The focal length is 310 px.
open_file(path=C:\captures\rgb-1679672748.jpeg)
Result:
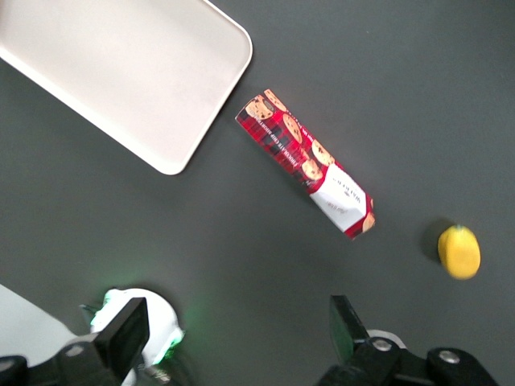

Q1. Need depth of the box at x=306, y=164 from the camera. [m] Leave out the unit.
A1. 0.417

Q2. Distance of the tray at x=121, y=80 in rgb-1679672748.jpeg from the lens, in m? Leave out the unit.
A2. 0.492

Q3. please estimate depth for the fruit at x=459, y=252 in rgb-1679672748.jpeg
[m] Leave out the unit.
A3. 0.459

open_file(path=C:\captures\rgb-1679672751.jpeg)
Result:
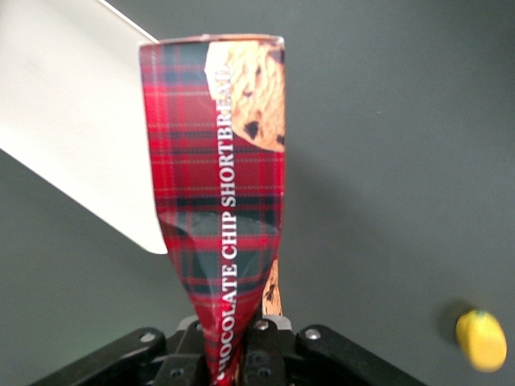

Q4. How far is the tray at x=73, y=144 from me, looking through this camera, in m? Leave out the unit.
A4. 0.415

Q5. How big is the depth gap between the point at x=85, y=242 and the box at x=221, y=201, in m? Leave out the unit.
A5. 0.368

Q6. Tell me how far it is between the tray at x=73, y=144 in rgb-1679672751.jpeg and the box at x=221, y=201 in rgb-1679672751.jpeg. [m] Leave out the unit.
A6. 0.411

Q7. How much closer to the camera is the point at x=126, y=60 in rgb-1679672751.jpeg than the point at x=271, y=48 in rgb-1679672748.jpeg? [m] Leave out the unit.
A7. 0.069

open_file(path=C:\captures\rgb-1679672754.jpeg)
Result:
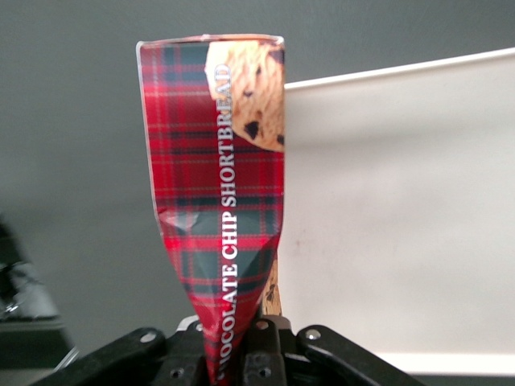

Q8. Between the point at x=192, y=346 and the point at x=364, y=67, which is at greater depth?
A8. point at x=364, y=67

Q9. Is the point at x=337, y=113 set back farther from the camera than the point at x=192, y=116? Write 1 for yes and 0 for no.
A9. 1

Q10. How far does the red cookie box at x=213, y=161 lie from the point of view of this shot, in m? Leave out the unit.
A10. 0.087

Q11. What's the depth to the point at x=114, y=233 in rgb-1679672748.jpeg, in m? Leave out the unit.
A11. 0.594

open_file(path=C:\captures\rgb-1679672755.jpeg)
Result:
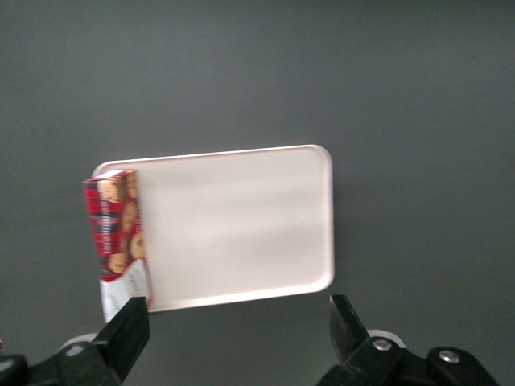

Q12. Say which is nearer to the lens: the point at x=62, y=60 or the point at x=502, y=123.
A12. point at x=62, y=60

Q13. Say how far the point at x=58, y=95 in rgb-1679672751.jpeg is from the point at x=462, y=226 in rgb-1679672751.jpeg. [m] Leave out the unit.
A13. 0.541

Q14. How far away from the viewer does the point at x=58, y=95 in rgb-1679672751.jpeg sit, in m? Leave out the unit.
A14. 0.398

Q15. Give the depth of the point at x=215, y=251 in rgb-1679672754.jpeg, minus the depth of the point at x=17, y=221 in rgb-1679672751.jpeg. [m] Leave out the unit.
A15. -0.369

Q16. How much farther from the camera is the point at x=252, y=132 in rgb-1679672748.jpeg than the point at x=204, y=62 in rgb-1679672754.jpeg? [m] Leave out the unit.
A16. 0.333

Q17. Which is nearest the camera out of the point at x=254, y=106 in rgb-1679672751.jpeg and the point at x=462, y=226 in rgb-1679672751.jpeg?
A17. point at x=254, y=106 in rgb-1679672751.jpeg

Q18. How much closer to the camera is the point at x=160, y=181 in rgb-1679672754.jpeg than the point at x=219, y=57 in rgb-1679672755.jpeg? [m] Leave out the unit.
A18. 0.364

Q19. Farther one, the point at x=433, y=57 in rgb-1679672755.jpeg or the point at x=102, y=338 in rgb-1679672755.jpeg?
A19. point at x=433, y=57 in rgb-1679672755.jpeg

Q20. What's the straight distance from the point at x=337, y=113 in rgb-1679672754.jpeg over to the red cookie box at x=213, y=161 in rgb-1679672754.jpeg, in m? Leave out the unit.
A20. 0.175

